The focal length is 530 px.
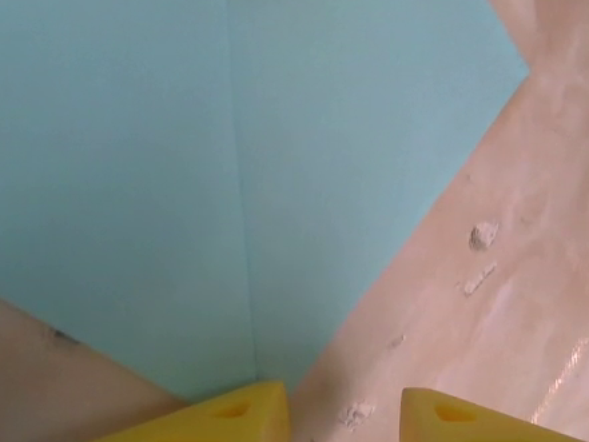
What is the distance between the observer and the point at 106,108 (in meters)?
0.075

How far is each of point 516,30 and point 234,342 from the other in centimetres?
8.8

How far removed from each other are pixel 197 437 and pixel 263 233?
0.109 ft

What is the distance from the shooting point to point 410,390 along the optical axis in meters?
0.086

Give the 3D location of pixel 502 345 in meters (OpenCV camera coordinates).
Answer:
(0.050, 0.030, 0.123)

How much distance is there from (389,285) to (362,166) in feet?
0.081

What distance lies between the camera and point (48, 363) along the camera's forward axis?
7.7 cm

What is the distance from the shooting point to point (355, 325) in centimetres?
10.1

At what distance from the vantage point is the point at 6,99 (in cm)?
7.0

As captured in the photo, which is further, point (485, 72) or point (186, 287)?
point (485, 72)

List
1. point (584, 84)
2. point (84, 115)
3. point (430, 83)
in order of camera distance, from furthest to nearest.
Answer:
point (584, 84)
point (430, 83)
point (84, 115)

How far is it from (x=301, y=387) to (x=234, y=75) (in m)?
0.056

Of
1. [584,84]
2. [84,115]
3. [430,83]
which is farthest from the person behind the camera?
[584,84]

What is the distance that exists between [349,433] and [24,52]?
86mm

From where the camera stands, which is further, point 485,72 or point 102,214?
point 485,72

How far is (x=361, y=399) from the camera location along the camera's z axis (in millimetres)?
104

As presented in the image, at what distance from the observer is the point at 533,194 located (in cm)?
12.0

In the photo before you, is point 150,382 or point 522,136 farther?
point 522,136

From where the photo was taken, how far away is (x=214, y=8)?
80 millimetres

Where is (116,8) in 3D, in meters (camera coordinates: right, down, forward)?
(-0.024, -0.029, 0.074)

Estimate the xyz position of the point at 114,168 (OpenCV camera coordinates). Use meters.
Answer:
(-0.025, -0.007, 0.077)

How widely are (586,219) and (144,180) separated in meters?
0.112

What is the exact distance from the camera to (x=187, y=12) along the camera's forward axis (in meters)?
0.078
